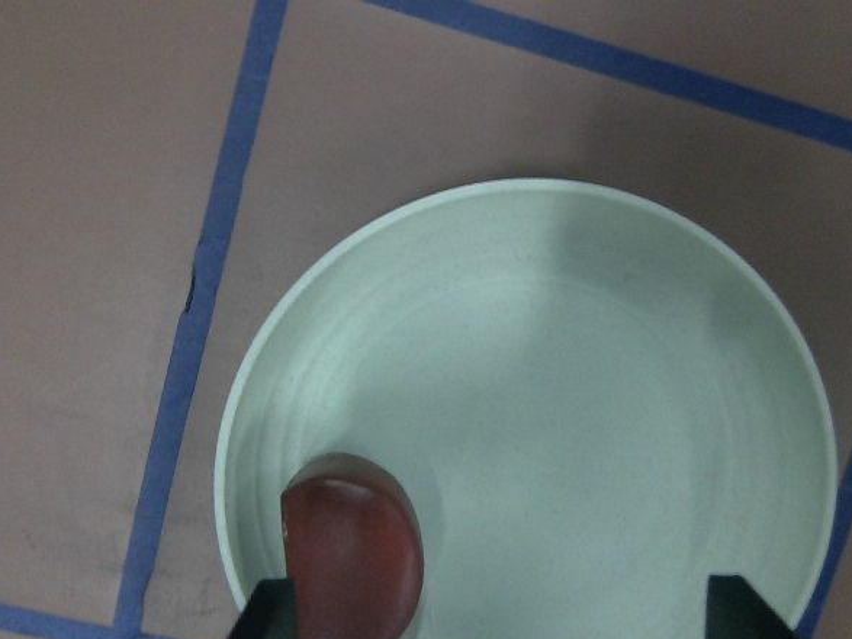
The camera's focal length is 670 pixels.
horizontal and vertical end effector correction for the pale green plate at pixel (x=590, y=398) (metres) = 0.039 right and 0.033 up
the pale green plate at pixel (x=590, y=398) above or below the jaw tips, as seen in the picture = above
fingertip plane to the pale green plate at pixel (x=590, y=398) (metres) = 0.078
